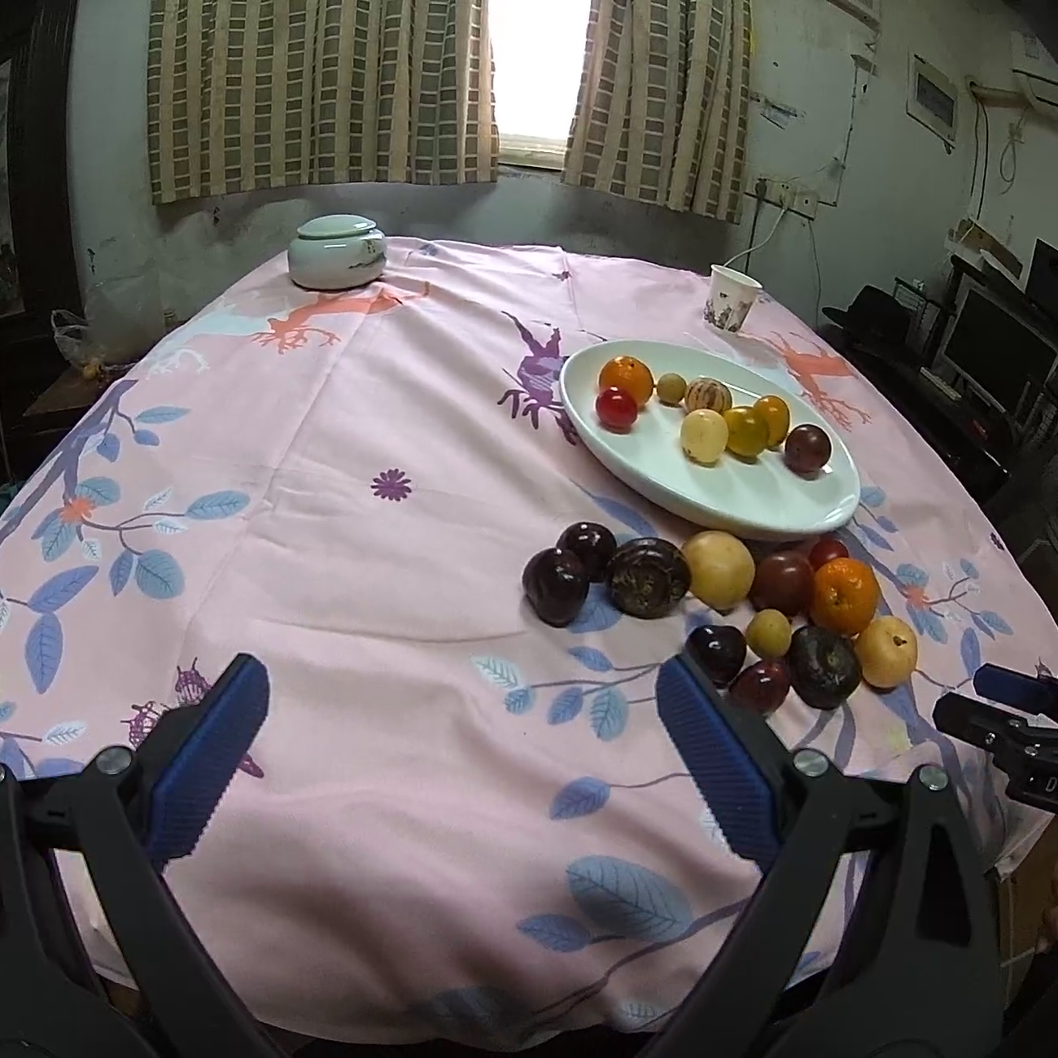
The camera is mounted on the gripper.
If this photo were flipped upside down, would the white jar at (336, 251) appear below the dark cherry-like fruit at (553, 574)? yes
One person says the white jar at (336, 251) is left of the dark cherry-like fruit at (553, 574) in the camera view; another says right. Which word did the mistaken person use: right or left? right
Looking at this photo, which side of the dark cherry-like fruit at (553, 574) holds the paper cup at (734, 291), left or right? right
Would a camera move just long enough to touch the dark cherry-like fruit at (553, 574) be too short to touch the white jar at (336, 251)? yes
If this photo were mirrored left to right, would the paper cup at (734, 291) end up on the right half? no
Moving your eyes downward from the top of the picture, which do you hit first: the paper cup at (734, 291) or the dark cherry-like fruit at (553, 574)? the paper cup
